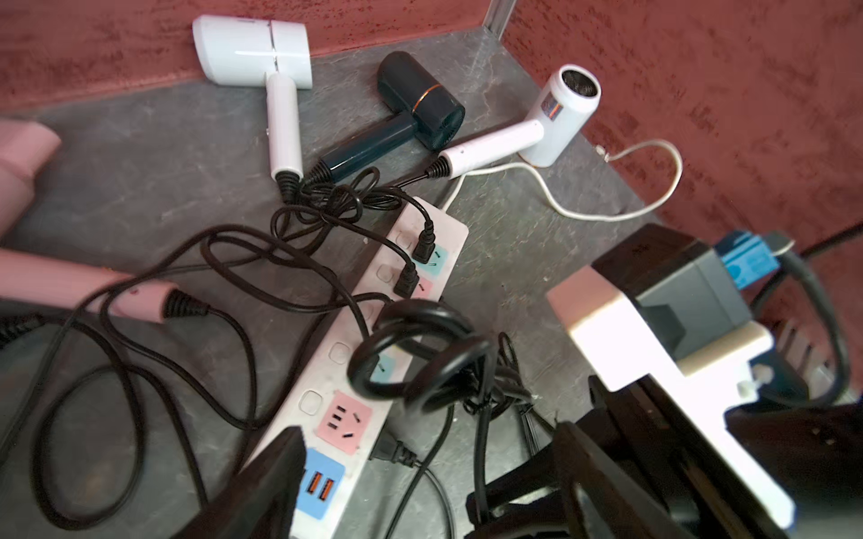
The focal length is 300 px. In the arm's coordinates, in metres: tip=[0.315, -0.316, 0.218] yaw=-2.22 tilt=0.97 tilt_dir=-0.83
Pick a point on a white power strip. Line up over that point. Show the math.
White power strip: pixel (326, 373)
Going straight down, the gripper lands at: (374, 438)
Offset right in the image: about -0.044 m
Offset up in the image: about 0.046 m
Image right, in the arm's axes = (cos(yaw), sin(yaw)) = (cos(-2.22), sin(-2.22)) = (-0.605, -0.797)
Image up, in the arm's axes = (-sin(yaw), cos(yaw)) = (0.797, -0.605)
Move = offset right * image right + offset up * image up = -0.044 * (-0.605, -0.797) + 0.046 * (0.797, -0.605) = (0.063, 0.007) m
New position = tip + move = (0.315, -0.316) + (0.063, 0.007) = (0.378, -0.309) m
Distance to move = sqrt(0.063^2 + 0.007^2) = 0.063 m
Already lined up (within 0.02 m)? 0.063 >= 0.02, so no
